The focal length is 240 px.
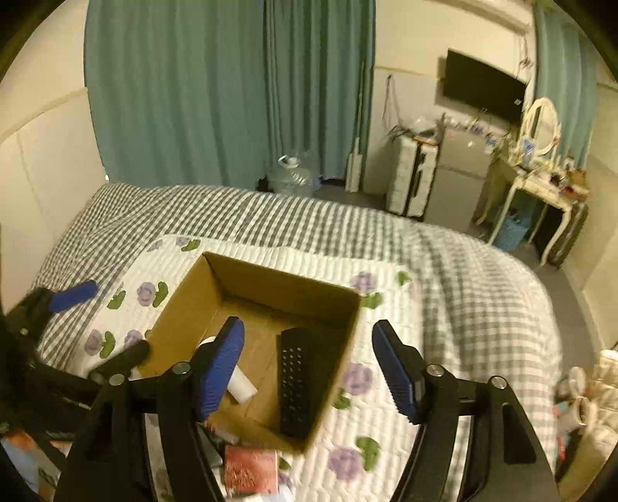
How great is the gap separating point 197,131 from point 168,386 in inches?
59.48

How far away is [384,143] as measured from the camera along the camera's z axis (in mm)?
1805

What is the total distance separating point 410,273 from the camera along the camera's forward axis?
396 millimetres

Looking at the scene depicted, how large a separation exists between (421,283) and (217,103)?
1586 mm

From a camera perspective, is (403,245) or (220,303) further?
(403,245)

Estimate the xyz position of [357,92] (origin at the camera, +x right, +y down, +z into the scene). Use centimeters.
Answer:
(40.9, -142.0, 163.7)

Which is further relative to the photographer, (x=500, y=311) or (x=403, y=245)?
(x=403, y=245)

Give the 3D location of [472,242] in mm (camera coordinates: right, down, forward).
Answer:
(382, -39, 460)

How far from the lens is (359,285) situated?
1.294ft

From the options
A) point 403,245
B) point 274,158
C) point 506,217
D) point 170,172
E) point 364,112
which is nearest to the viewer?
point 403,245

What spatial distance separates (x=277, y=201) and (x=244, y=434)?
1.624ft

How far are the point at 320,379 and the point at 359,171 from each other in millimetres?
2081

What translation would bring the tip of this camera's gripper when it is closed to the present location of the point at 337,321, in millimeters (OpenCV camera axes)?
(39, 50, 193)

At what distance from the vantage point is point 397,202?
5.505 feet

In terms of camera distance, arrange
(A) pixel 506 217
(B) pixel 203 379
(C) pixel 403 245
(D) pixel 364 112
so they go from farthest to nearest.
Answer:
(D) pixel 364 112, (A) pixel 506 217, (C) pixel 403 245, (B) pixel 203 379

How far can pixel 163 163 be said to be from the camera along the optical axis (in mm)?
1058

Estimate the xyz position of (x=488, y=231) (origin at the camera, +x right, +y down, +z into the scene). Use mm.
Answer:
(1613, -248, 1695)

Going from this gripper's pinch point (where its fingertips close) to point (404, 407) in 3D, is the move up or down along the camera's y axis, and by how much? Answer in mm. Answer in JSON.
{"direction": "down", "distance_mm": 22}

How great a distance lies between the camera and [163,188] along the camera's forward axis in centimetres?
66.9

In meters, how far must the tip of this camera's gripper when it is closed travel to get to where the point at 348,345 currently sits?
0.115

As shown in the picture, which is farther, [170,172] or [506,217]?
[506,217]

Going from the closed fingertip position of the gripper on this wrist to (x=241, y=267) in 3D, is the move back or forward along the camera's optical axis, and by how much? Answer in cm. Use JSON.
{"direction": "forward", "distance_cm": 17.2}

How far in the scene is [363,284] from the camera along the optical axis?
39.5cm

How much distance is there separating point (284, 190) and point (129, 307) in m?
1.357

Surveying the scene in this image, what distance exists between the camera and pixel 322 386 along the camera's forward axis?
28.3 cm

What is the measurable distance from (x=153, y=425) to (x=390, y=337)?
352 millimetres

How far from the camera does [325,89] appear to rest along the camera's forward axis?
1.658m
